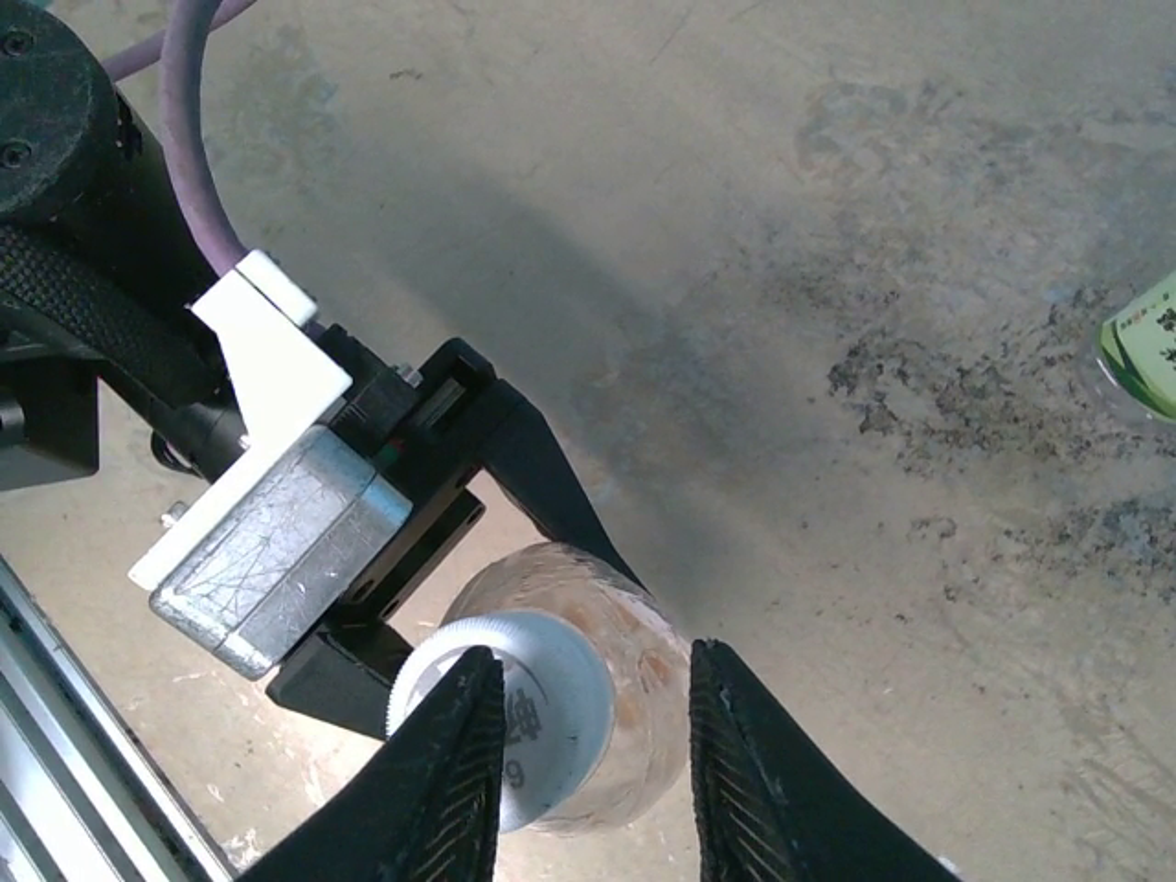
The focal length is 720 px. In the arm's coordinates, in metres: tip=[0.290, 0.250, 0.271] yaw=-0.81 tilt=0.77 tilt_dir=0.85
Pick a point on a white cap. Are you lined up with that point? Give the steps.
White cap: at (524, 706)
Where the gripper would land, going straight down: (603, 679)
Gap right in the picture ≈ -0.011 m
Gap up in the picture ≈ -0.003 m
Picture right, in the arm's axes = (cos(yaw), sin(yaw)) = (cos(-0.81), sin(-0.81)) = (0.689, -0.724)
Picture up, in the arm's axes = (-sin(yaw), cos(yaw)) = (0.724, 0.689)
Move = gap right × picture right + gap up × picture up = -0.011 × (0.689, -0.724) + (-0.003) × (0.724, 0.689) = (-0.010, 0.006) m
New position = tip + move = (0.290, 0.250) + (-0.010, 0.006) = (0.280, 0.256) m
Distance to move = √((-0.010)² + 0.006²) = 0.012 m
Lined up (within 0.02 m)? 0.012 < 0.02, so yes
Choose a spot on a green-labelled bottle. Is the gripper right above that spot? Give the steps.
Green-labelled bottle: at (1149, 351)
Where the gripper would land, going straight down: (603, 679)
Gap right in the picture ≈ 0.217 m
Gap up in the picture ≈ 0.122 m
Picture right, in the arm's axes = (cos(yaw), sin(yaw)) = (cos(-0.81), sin(-0.81)) = (0.689, -0.724)
Picture up, in the arm's axes = (-sin(yaw), cos(yaw)) = (0.724, 0.689)
Move = gap right × picture right + gap up × picture up = 0.217 × (0.689, -0.724) + 0.122 × (0.724, 0.689) = (0.238, -0.073) m
New position = tip + move = (0.290, 0.250) + (0.238, -0.073) = (0.528, 0.177) m
Distance to move = √(0.238² + (-0.073)²) = 0.249 m
Lined up (within 0.02 m)? 0.249 ≥ 0.02, so no
